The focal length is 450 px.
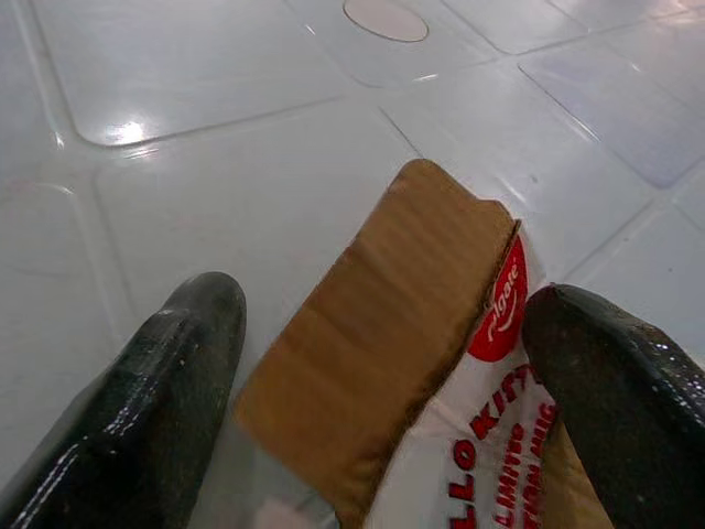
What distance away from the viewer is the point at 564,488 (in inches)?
3.62

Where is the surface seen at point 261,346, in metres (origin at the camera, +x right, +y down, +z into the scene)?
(-0.021, 0.018, 0.098)

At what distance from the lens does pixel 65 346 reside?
0.09 m

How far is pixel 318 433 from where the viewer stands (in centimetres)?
8.5

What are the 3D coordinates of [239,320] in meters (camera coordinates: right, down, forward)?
(-0.024, 0.011, 0.091)

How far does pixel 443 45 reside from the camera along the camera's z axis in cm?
23.5

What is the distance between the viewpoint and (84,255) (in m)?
0.11

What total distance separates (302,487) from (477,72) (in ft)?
0.69

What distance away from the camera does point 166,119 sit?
145 mm

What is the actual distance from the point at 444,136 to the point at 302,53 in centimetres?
7.2

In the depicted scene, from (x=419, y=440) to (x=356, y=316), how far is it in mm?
29

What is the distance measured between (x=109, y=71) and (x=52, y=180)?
2.18 inches

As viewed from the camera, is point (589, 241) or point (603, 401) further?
point (589, 241)

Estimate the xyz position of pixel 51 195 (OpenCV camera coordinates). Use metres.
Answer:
(-0.079, -0.018, 0.116)

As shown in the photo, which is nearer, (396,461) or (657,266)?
(396,461)

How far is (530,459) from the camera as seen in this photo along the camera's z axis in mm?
95

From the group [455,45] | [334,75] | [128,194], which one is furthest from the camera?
[455,45]

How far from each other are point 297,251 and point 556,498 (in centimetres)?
8.4

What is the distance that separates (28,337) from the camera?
0.09m

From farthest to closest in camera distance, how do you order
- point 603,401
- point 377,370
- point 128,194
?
point 128,194
point 377,370
point 603,401

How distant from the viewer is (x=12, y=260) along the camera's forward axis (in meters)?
0.10

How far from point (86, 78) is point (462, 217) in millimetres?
130

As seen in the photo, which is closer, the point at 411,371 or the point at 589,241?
the point at 411,371
